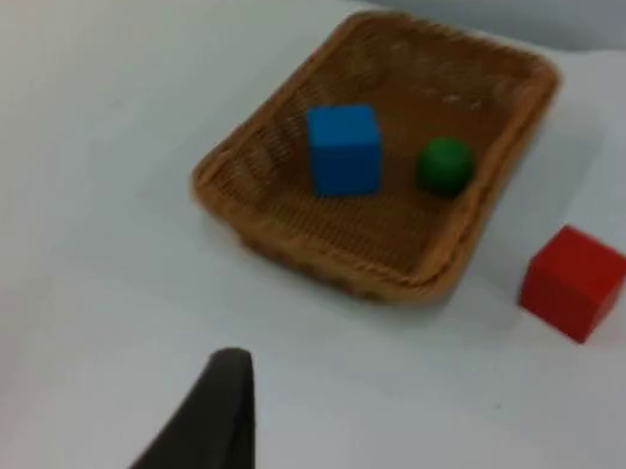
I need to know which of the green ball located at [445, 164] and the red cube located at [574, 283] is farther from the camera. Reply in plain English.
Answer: The farther one is the green ball.
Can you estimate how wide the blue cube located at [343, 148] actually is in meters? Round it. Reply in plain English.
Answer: roughly 0.05 m
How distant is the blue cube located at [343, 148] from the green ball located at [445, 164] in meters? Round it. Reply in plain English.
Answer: approx 0.08 m
